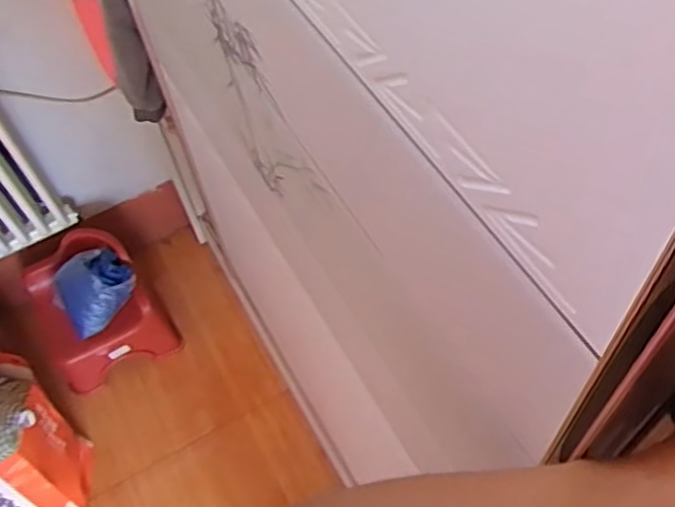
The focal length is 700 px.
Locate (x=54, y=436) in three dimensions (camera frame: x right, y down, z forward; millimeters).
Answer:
(-588, 381, 1452)

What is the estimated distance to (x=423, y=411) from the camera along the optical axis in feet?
2.470

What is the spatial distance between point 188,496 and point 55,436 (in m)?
0.356

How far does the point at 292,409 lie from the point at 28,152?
2.793 ft

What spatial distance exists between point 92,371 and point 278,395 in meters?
0.439

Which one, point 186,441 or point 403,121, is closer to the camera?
point 403,121

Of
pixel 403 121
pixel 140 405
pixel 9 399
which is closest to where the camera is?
pixel 403 121

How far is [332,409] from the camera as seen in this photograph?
5.606 ft

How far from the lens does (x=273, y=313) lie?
1.666m

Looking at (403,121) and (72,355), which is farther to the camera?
(72,355)

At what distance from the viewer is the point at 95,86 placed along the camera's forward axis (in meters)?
1.526

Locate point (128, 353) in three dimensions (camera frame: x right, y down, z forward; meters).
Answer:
(-0.496, 0.235, 1.651)

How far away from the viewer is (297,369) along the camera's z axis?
5.468 feet

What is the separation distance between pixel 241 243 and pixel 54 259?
0.458 m

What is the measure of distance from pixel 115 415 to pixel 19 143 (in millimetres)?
658

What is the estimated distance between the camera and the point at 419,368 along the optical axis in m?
0.741

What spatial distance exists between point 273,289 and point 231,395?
0.891 feet

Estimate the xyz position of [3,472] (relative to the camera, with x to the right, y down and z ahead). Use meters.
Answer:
(-0.639, 0.418, 1.335)

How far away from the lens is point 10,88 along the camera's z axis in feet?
4.449

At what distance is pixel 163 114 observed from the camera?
137.3 cm

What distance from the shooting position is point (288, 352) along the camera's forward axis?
167.5cm

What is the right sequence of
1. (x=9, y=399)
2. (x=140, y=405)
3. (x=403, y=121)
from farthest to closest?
(x=140, y=405) → (x=9, y=399) → (x=403, y=121)
